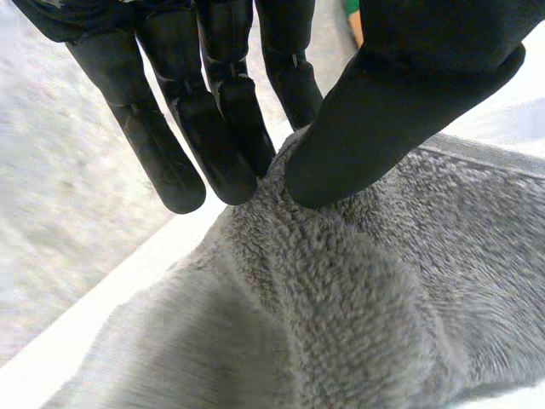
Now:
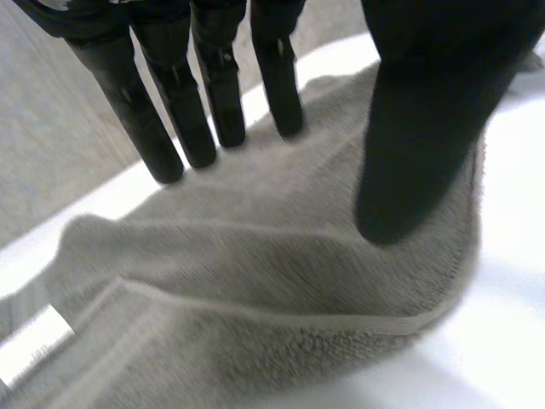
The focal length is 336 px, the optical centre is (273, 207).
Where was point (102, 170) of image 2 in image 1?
[36, 317]
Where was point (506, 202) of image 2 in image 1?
out of view
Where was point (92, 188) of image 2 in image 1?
[19, 350]
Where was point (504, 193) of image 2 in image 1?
out of view
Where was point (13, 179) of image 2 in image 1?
out of view
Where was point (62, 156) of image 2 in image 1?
out of view
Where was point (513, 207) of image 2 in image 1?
out of view
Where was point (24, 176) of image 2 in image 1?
out of view
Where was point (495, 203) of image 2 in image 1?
out of view
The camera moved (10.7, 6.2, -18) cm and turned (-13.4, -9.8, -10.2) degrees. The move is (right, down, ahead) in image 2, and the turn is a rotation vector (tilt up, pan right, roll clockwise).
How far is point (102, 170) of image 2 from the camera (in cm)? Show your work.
In image 1: (36, 317)
Lens distortion: small
With the camera's turn undone = (36, 317) rotated by (13.4, 9.8, 10.2) degrees = (112, 196)
Disparity in y = 196 - 170 = 26 px
Pixels from centre = 196 - 207 = -11 px
Depth = (focal length * move down - pixels from centre * move ahead) / disparity = (336 * 6.2 - (-11) * (-18)) / 26 = (2083.2 - 198) / 26 = 1885.2 / 26 = 72.5 cm
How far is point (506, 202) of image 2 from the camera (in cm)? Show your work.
In image 1: out of view, so can't triangulate
Estimated depth: about 29.9 cm
